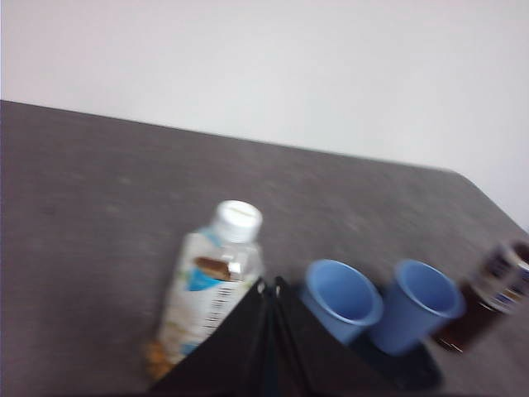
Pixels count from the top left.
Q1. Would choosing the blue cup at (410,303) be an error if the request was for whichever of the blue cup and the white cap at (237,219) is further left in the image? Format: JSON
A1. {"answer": "yes"}

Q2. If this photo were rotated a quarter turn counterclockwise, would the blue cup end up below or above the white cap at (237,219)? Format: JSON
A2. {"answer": "above"}

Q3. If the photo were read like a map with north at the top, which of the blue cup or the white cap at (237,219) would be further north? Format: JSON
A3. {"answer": "the white cap"}

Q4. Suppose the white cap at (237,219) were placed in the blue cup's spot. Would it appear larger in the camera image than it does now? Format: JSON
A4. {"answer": "no"}

